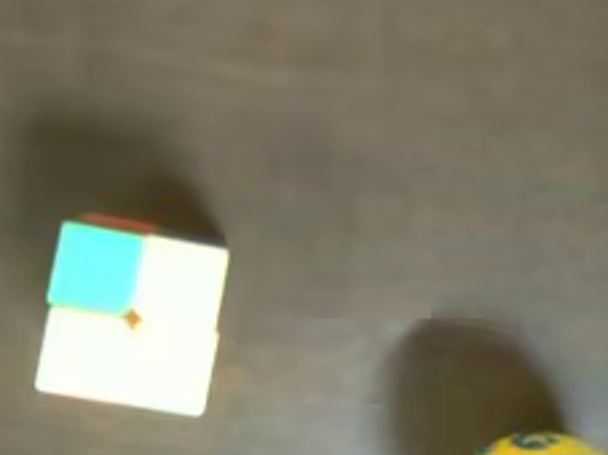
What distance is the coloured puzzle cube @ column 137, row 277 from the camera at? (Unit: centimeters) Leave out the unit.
25.6
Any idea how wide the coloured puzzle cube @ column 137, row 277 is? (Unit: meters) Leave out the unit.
0.049
